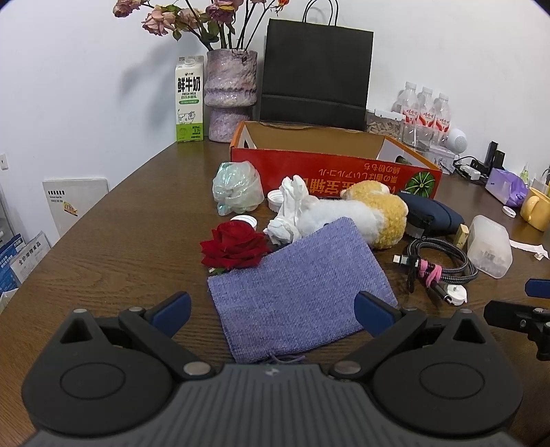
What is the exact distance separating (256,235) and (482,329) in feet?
0.611

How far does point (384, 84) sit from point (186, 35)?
1.955 feet

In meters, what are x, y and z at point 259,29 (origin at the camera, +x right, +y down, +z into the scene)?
(-0.038, -0.554, 0.548)

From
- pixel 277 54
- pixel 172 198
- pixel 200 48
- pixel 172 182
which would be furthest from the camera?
pixel 200 48

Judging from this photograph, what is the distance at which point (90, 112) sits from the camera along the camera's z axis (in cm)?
66.9

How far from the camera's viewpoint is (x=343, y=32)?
1.507ft

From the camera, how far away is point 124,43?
0.548 metres

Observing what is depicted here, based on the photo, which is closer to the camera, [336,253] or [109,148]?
[336,253]

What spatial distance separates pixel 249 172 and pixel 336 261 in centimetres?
15.2

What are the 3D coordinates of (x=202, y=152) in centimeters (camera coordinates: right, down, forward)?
(-16.0, -17.7, 55.0)

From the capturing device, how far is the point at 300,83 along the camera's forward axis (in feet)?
1.771

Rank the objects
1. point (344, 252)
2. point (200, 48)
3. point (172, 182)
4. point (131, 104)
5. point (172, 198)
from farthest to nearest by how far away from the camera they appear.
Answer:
point (131, 104)
point (200, 48)
point (172, 182)
point (172, 198)
point (344, 252)

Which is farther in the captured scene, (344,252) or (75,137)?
(75,137)

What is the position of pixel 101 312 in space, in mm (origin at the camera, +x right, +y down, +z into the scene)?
(-147, 70, 176)

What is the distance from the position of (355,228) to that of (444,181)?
0.489m

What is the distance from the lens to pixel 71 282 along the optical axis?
7.74 inches

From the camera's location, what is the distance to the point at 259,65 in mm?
590

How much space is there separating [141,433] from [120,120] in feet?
3.003

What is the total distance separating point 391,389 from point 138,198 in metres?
0.388

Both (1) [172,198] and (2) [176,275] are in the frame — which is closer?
(2) [176,275]

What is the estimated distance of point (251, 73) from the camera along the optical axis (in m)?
0.542

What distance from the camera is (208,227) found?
0.967 feet

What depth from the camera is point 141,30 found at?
20.91 inches
